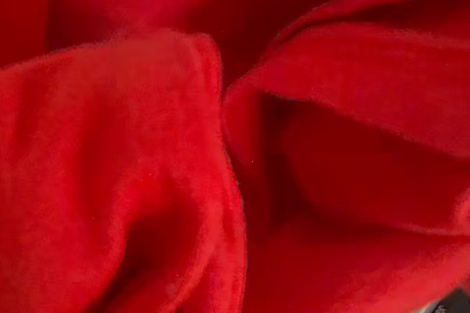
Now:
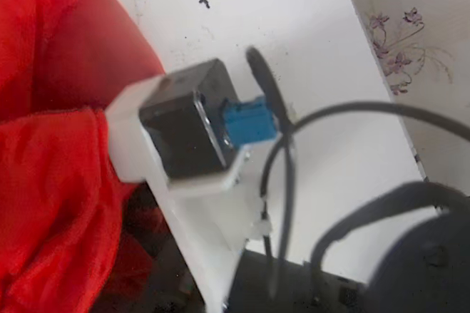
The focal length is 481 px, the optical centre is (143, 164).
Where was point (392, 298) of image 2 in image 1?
moved
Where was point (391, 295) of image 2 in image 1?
moved
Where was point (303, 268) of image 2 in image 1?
moved
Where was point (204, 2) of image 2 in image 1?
out of view
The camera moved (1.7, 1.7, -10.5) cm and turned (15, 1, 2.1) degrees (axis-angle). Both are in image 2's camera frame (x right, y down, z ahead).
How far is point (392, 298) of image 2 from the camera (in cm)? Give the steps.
Match in image 1: it moved, so can't triangulate
Estimated depth ~ 14.7 cm
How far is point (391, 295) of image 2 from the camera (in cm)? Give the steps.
Match in image 1: it moved, so can't triangulate
Estimated depth ~ 14.8 cm
